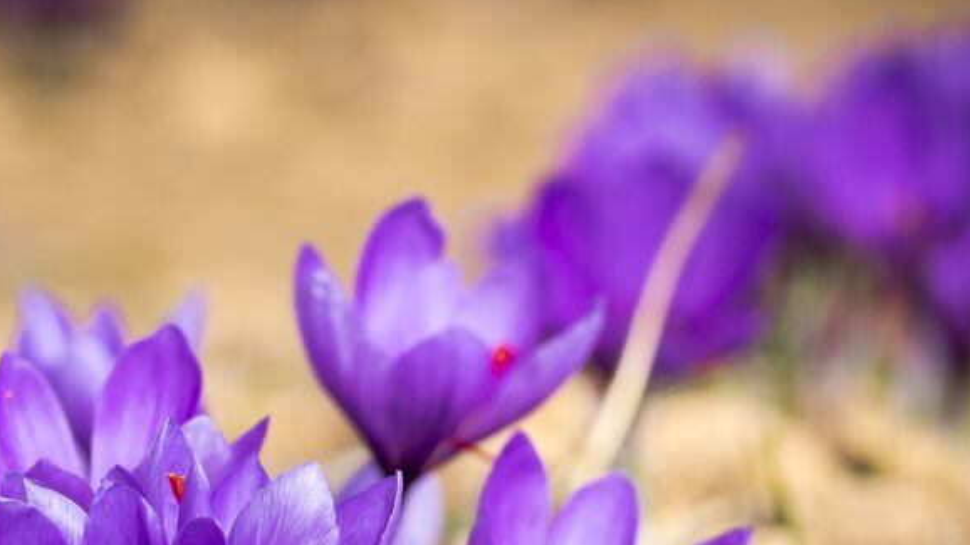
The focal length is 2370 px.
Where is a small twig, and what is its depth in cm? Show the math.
Location: (653, 312)
Edges: (576, 487), (729, 134)
Span in pixels = √((729 - 576)² + (487 - 134)²) = 385 px
Real span ≈ 7.6 cm
Distance = focal length × real span / span in pixels = 2370 × 7.6 / 385 = 46.8 cm
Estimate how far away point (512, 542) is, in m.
0.32
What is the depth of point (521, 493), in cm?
32.1
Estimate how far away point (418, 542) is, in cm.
36.9
